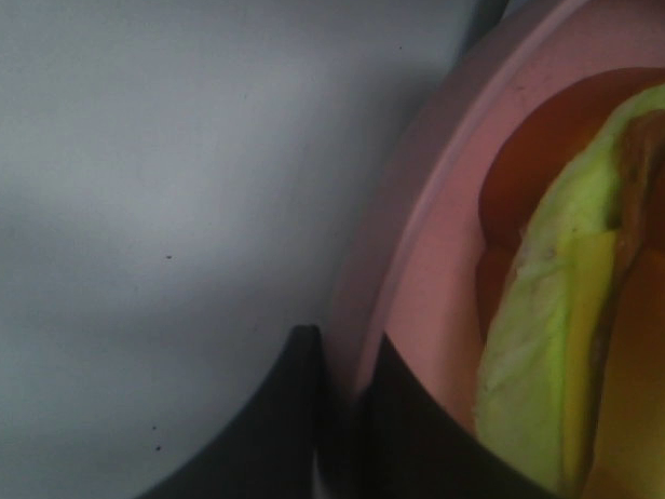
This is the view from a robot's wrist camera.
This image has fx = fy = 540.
**Question:** If you stretched a string from the point at 592,217 straight to the point at 37,461, how long would it be?
**Answer:** Approx. 18.9 cm

**Question:** Tell me the distance from the viewpoint to the point at 12,121.
**Answer:** Approx. 15.7 cm

**Question:** camera to the point at 545,362 distance pls
**Answer:** Approx. 12.6 cm

**Question:** Give me the range from the camera to the point at 226,90.
**Answer:** Approx. 18.8 cm

**Question:** When you look at this picture and think about how far things are from the camera, which would you say is nearer, the point at 267,349 or the point at 592,217?
**Answer:** The point at 592,217

**Question:** What distance is the point at 149,473 from the camera at?
**Answer:** Approx. 21.3 cm

**Question:** From this vantage point, how far off is the point at 37,461?
**Answer:** Approx. 18.8 cm

